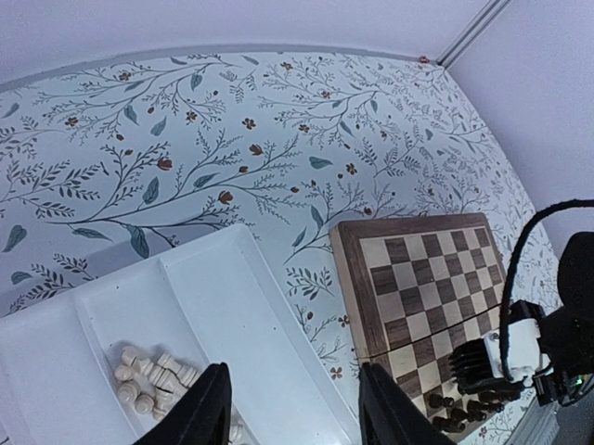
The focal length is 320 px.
Of the point at column 368, row 344 and the point at column 398, row 239, the one nearer the lens is the point at column 368, row 344.
The camera is separated from the point at column 160, row 168 by 12.0 inches.
Relative to the camera, the point at column 230, row 297 sits at a depth of 10.9 inches.
The camera is separated from the point at column 114, row 355 by 8.5 inches.
The depth of the point at column 136, row 366 is 8.3 inches.
Looking through the camera, the point at column 474, row 347 is about 7.8 inches away.
